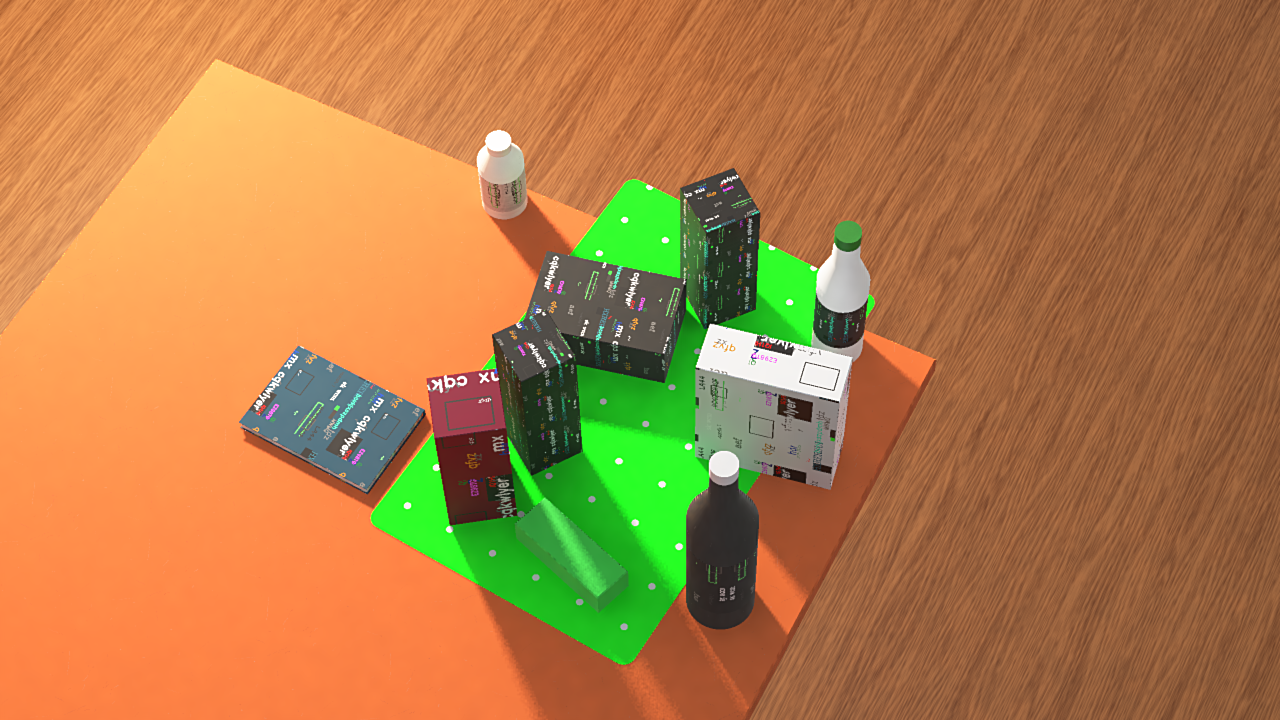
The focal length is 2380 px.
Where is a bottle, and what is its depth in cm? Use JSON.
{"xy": [721, 548], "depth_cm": 244.0}
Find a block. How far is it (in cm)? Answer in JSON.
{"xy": [571, 555], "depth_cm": 260.8}
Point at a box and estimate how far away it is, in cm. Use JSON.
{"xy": [472, 446], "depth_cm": 253.2}
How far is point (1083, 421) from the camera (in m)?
3.765
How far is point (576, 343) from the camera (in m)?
2.741
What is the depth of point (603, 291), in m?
2.760
